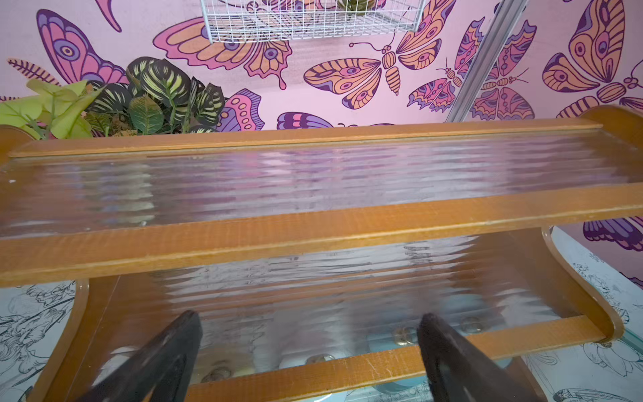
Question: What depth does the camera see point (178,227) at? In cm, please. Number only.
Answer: 11.1

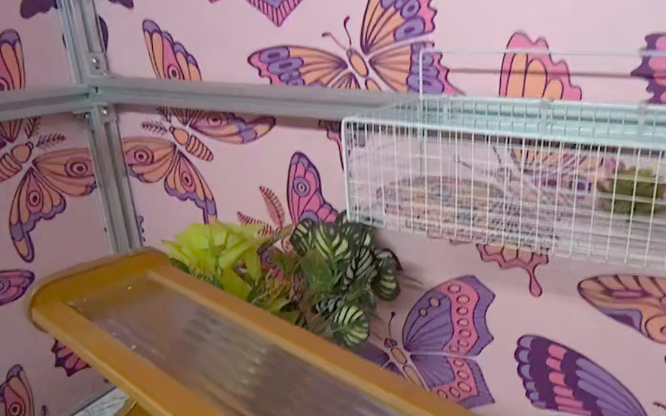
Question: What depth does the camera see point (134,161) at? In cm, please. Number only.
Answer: 90.4

